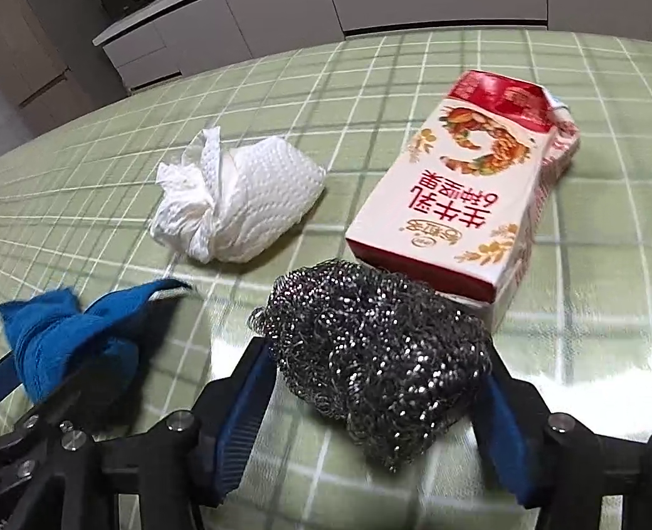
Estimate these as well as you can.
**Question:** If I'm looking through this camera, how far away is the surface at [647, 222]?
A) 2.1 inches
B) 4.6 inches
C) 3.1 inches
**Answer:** B)

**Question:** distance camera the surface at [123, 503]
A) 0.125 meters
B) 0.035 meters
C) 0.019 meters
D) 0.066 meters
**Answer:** A)

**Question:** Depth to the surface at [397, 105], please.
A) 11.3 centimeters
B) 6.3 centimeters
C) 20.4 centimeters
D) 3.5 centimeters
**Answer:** C)

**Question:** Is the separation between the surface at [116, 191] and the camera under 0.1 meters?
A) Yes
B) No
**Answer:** B)

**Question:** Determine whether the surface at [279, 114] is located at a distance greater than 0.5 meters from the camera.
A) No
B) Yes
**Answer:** A)

